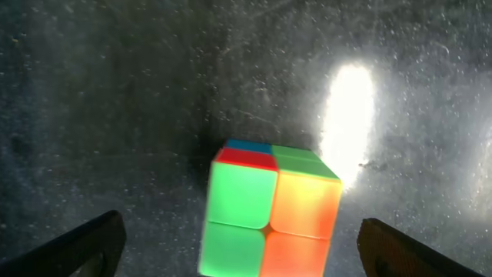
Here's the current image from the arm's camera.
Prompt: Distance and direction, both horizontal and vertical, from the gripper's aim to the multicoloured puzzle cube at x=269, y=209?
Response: Right: 0.009 metres and up: 0.003 metres

